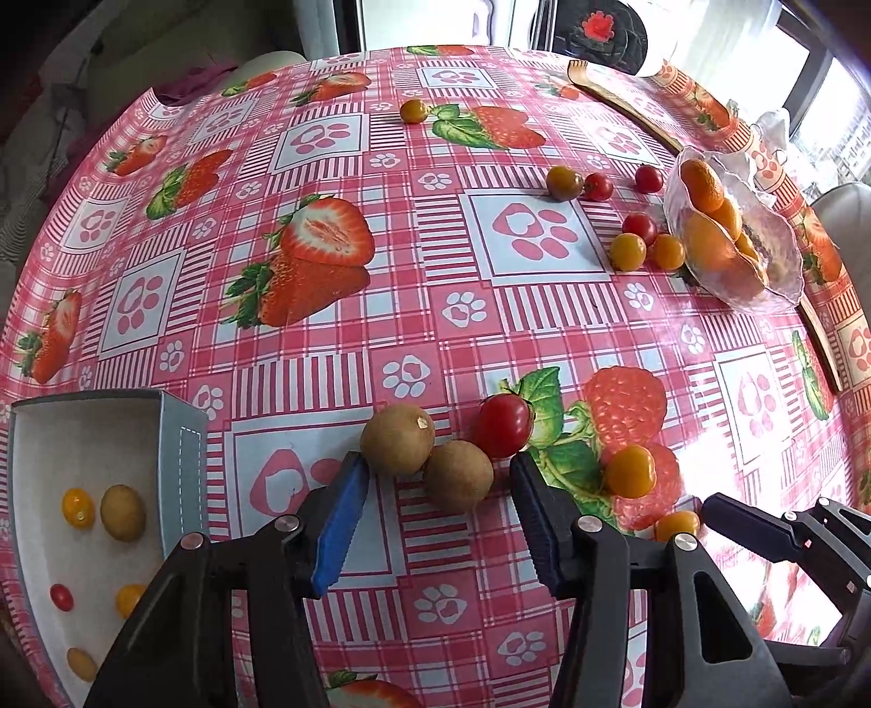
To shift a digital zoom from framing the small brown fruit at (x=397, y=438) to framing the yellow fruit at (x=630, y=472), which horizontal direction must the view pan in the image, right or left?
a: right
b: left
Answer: a
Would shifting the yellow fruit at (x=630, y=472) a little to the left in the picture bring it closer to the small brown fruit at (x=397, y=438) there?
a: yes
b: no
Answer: a
